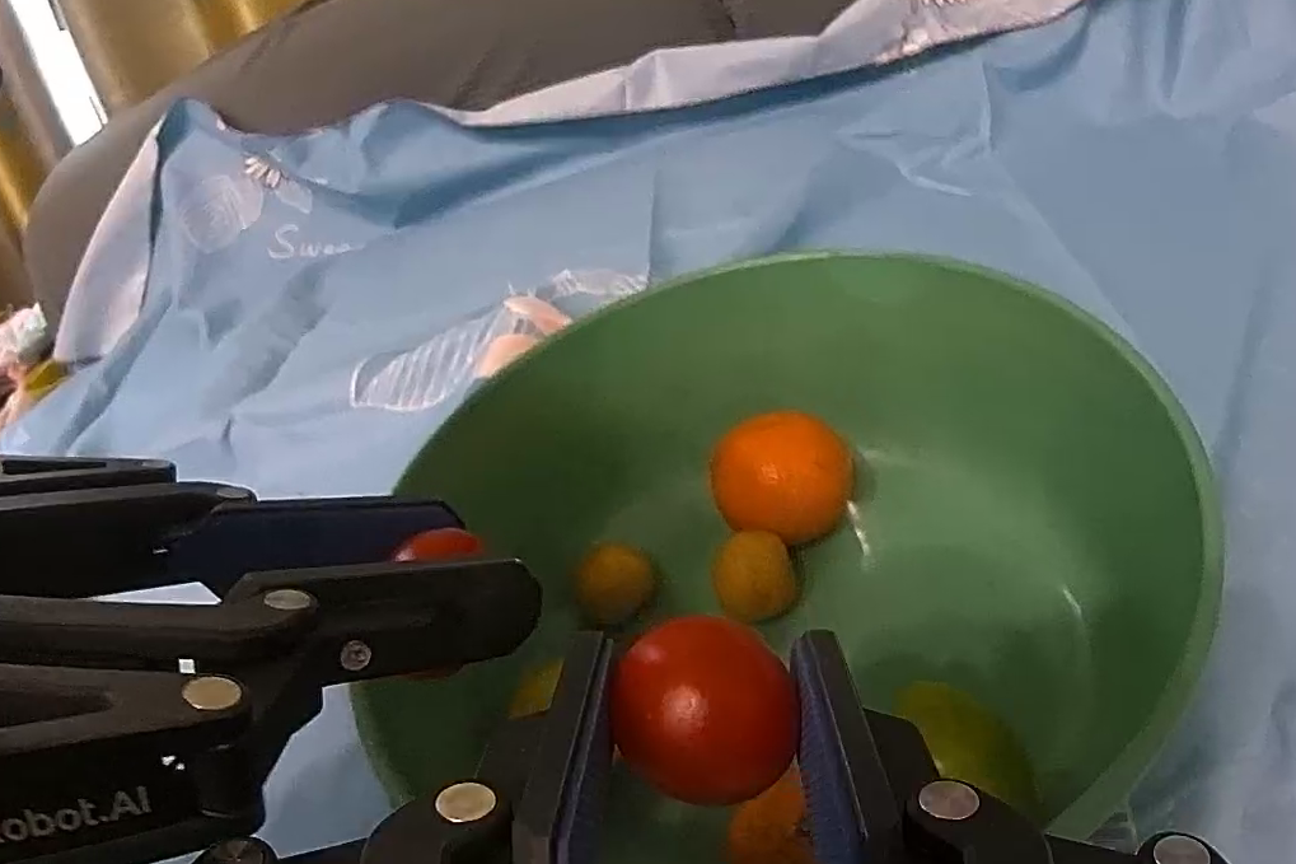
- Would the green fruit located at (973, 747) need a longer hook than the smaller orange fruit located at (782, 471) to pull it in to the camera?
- no
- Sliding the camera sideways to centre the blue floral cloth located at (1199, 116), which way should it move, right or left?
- right
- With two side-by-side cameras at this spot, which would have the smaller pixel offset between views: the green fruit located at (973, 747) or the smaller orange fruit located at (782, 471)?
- the smaller orange fruit
